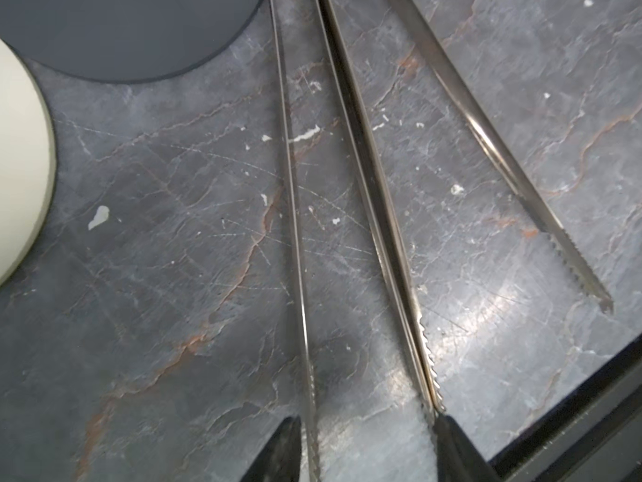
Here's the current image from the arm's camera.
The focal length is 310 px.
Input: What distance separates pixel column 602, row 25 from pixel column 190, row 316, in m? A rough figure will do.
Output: 0.26 m.
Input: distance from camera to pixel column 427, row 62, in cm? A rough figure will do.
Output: 16 cm.
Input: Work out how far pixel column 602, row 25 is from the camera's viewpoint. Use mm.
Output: 156 mm.
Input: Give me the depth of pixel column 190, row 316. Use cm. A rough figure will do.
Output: 15 cm.
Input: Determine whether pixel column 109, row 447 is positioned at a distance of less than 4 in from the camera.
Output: Nope.
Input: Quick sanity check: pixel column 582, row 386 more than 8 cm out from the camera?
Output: Yep.
